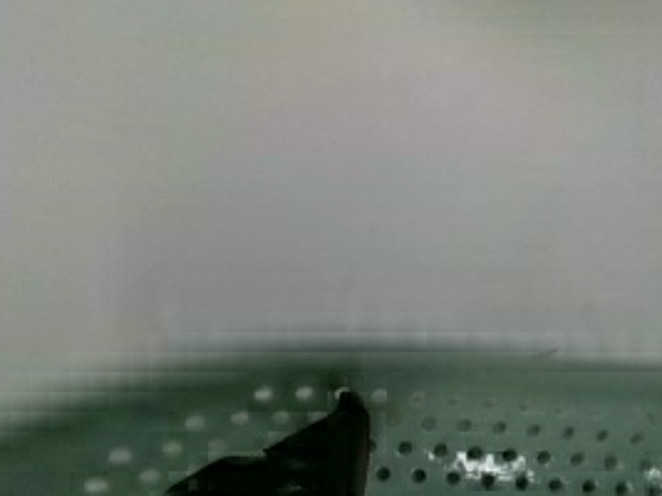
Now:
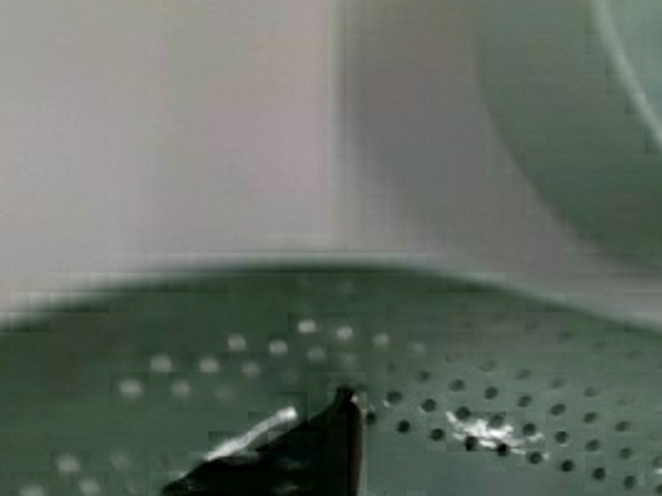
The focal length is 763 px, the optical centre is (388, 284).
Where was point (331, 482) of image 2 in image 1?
on the gripper
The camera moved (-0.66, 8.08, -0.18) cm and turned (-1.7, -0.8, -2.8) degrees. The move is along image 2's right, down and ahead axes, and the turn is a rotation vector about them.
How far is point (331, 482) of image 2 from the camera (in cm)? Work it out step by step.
In image 1: it moves with the camera, so can't triangulate
Depth by eye ≈ 12.0 cm
